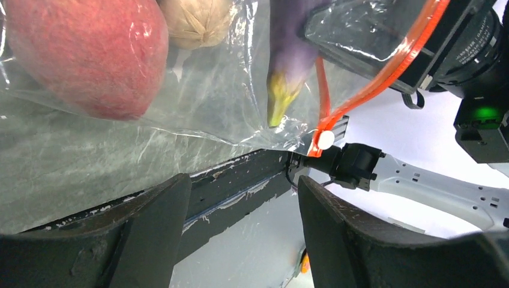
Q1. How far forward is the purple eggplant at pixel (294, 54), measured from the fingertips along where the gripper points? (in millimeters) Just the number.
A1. 53

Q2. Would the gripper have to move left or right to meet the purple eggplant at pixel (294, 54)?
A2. right

